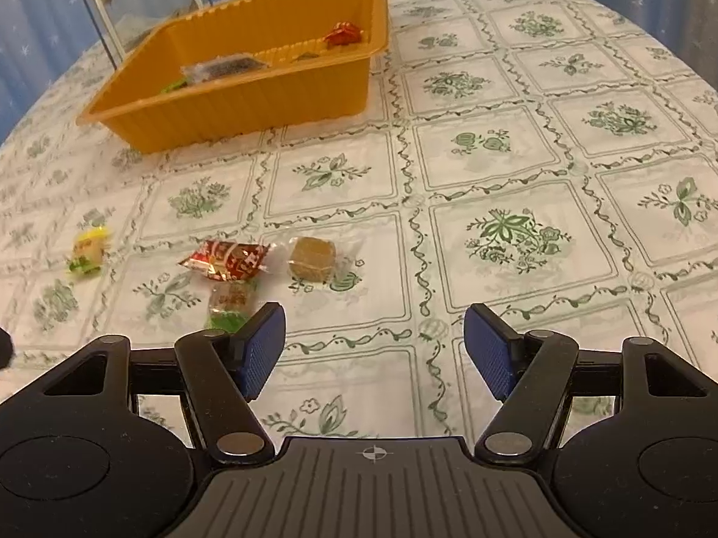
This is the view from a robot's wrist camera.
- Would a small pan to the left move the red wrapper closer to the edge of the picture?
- No.
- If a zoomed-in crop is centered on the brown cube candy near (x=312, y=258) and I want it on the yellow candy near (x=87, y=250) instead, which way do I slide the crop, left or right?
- Left.
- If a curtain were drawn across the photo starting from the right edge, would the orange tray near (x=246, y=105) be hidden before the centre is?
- No.
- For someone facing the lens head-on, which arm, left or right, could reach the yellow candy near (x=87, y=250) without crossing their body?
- Right.
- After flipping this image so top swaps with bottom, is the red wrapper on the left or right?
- Left.
